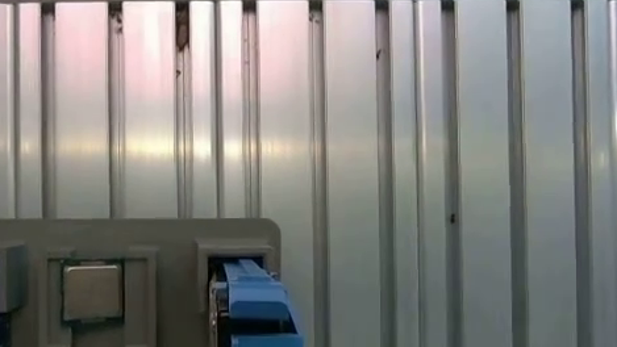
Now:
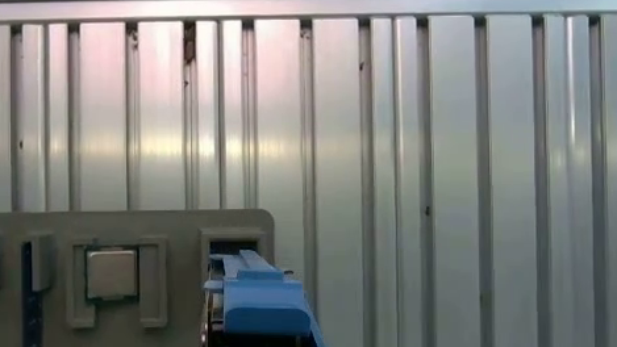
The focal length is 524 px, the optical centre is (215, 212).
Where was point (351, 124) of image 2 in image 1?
[367, 120]
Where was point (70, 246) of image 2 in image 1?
[44, 260]
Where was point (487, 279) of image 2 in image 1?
[520, 296]
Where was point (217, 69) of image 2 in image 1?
[214, 56]
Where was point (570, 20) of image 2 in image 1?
[613, 3]
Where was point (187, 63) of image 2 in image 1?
[179, 50]
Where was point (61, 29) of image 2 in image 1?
[33, 9]
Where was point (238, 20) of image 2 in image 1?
[238, 0]
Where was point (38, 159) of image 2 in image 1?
[7, 160]
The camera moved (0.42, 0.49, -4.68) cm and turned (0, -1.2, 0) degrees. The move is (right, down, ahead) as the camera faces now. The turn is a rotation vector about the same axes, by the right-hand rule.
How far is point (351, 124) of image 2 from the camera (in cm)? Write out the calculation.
Match in image 1: (367, 120)
Lens distortion: small
Corrected for the turn = (367, 120) rotated by (0, 1.2, 0) degrees = (379, 119)
Shift in x = 379 - 351 = 28 px
Pixels from centre = 379 - 215 = 164 px
Depth = (focal length × move right - pixels from centre × move ahead) / shift = (524 × 0.42 - 164 × (-4.68)) / 28 = (220.08 - (-767.52)) / 28 = 987.6 / 28 = 35.3 cm
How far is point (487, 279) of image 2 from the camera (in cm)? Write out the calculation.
Match in image 1: (520, 296)
Lens distortion: small
Corrected for the turn = (520, 296) rotated by (0, 1.2, 0) degrees = (535, 297)
Shift in x = 535 - 487 = 48 px
Pixels from centre = 535 - 215 = 320 px
Depth = (focal length × move right - pixels from centre × move ahead) / shift = (524 × 0.42 - 320 × (-4.68)) / 48 = (220.08 - (-1497.6)) / 48 = 1717.68 / 48 = 35.8 cm
